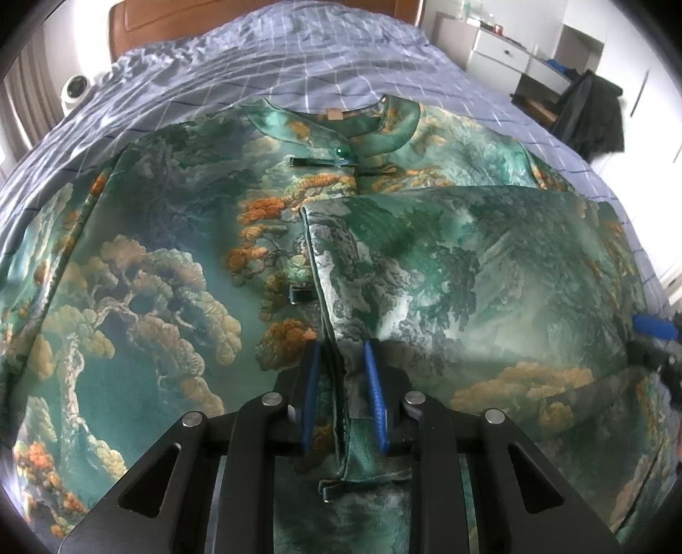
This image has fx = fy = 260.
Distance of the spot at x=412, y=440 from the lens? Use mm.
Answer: Depth: 63 mm.
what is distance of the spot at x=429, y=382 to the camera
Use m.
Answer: The depth is 0.098 m.
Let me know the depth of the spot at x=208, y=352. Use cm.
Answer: The spot at x=208, y=352 sits about 9.3 cm away.
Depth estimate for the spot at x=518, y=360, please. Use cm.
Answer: Depth: 9.6 cm.
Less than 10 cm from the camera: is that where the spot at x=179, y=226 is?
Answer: No
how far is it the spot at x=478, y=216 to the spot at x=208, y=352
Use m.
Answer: Roughly 0.146 m in a straight line.
